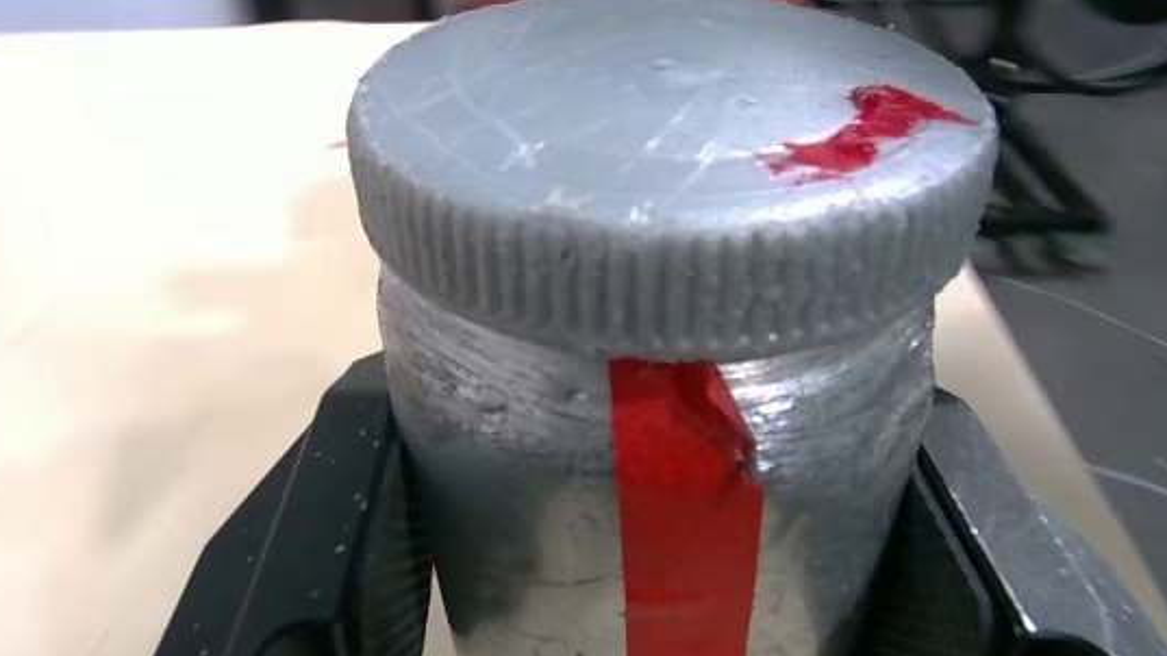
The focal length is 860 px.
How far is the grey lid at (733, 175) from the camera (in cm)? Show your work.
Real size ≈ 4.5 cm
Endpoints: (353, 175), (989, 175)
Size in pixels = 989 − 353 = 636 px
Depth = focal length × real size / size in pixels = 860 × 4.5 / 636 = 6.1 cm
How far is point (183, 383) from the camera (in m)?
0.31
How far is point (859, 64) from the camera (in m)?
0.07
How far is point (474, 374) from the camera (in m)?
0.06
